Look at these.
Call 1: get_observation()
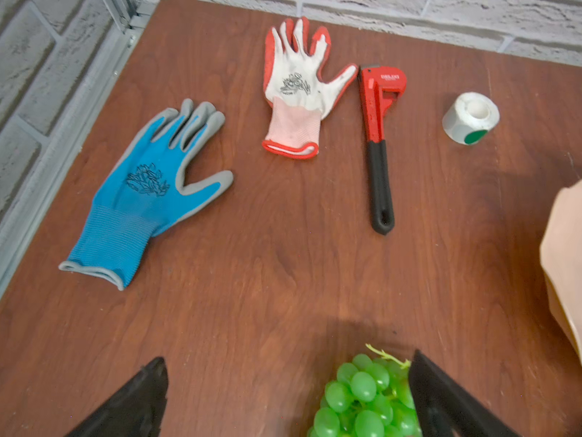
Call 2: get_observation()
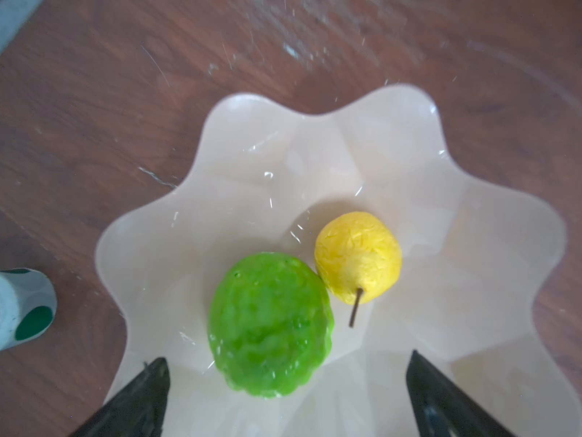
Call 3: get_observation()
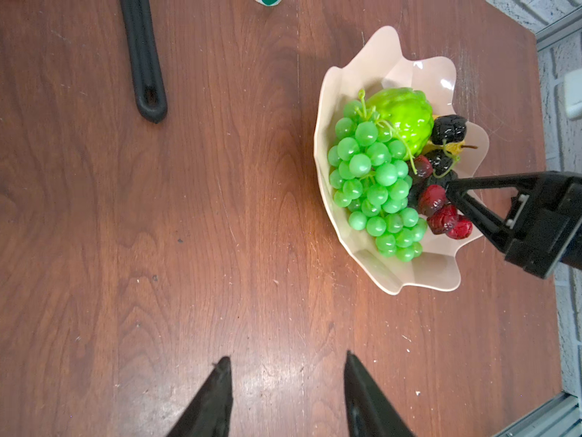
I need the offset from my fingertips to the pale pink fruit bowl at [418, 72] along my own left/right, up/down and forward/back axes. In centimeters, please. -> Approximately 15.2cm right, 11.0cm up and 26.2cm forward.
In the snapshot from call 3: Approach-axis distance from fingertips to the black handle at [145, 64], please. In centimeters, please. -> Estimated 16.9cm.
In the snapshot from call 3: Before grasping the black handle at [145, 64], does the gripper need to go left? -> Yes.
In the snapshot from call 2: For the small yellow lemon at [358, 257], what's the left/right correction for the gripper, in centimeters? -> 4.0cm right to line up with the small yellow lemon at [358, 257].
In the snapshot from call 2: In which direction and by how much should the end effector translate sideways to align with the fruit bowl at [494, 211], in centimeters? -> I'd say 11.5cm right.
